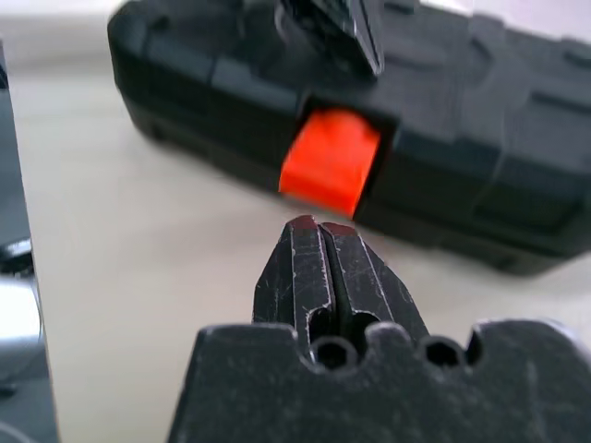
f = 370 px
[request] Please estimate how far the surface at (216, 167) lies from the surface at (31, 306).
[reply] That's roughly 10.5 inches.
[request] distance camera the surface at (211, 273)
[reply] Its depth is about 6.3 inches.
[request] Need depth of the surface at (299, 172) from the camera.
[reply] Somewhere near 5.1 inches.
[request] In this picture, how far from the camera is the surface at (29, 41)?
[reply] Maybe 9.2 inches.
[request] Distance to the surface at (31, 306) exceeds distance to the surface at (216, 167) by how much?
[reply] The surface at (31, 306) is 5.4 inches farther back.
[request] Could you tell me how far apart the surface at (29, 41) and the surface at (299, 172) really are?
[reply] Roughly 8.8 inches in a straight line.
